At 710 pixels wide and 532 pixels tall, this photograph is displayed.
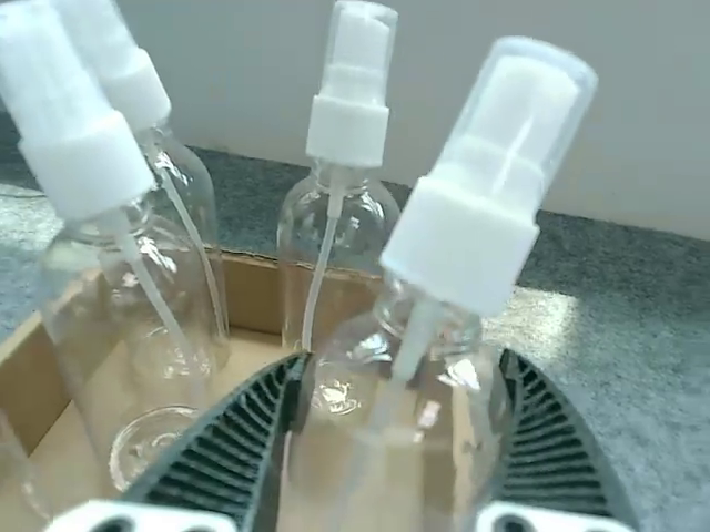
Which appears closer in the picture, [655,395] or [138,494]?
[138,494]

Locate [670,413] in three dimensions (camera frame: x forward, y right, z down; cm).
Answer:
(22.2, 13.4, 6.5)

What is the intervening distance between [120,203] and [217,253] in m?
0.095

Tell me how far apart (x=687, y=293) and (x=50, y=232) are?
369mm

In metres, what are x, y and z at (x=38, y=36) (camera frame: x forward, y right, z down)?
(0.096, -0.064, -0.045)

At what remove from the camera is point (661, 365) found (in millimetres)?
246

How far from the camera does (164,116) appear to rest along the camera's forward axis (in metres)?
0.153

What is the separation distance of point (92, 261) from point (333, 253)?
0.066 metres

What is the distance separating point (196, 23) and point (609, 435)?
341mm

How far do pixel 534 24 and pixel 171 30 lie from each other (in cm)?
23.7

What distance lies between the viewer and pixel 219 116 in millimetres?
372

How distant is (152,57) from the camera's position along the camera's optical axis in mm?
355

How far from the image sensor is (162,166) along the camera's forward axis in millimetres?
162

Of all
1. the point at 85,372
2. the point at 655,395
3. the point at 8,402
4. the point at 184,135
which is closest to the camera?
the point at 85,372

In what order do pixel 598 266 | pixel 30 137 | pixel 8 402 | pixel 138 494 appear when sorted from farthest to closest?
pixel 598 266, pixel 8 402, pixel 30 137, pixel 138 494

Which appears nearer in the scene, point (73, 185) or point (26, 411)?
point (73, 185)

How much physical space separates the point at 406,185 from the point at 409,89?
0.070 metres

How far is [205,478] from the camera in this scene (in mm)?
83

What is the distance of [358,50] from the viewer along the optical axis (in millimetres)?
132

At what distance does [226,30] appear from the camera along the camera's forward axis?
334 millimetres

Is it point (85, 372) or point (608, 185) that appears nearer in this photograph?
point (85, 372)

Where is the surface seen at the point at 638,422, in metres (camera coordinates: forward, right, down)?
(0.217, 0.117, 0.067)

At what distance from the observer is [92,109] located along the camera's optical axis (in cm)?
10.6
